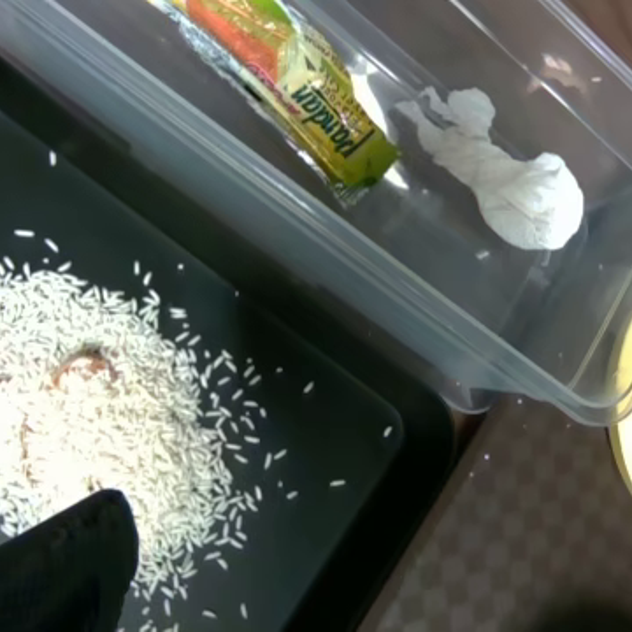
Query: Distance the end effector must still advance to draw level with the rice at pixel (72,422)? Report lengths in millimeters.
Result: 122 mm ahead.
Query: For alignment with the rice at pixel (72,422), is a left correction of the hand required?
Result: Yes
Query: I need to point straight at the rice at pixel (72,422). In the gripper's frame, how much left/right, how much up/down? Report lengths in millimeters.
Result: It's 132 mm left and 71 mm down in the gripper's frame.
